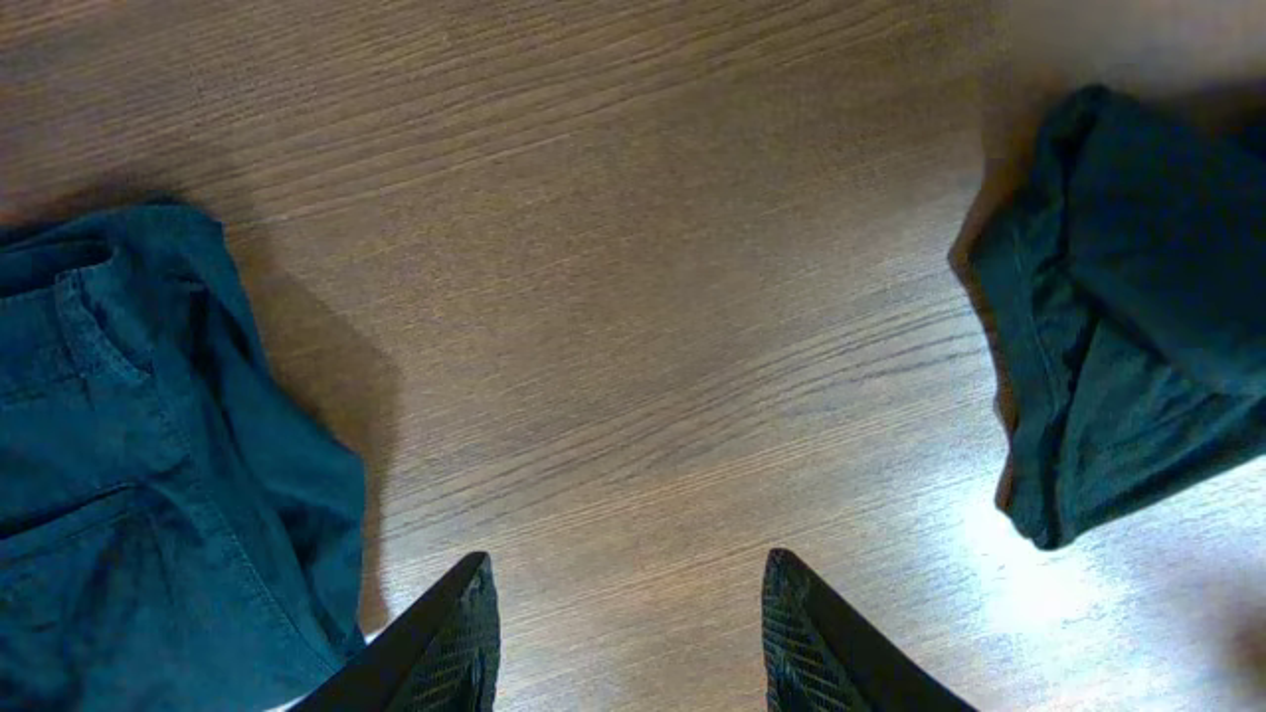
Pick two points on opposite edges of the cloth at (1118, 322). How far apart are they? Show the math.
Actual span ≈ 22.4 cm
Edge pixels: (1118, 95), (1118, 515)
Span in pixels = 515 - 95 = 420 px
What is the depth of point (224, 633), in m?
0.284
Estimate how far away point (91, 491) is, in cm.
28.3
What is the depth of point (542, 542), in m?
0.338
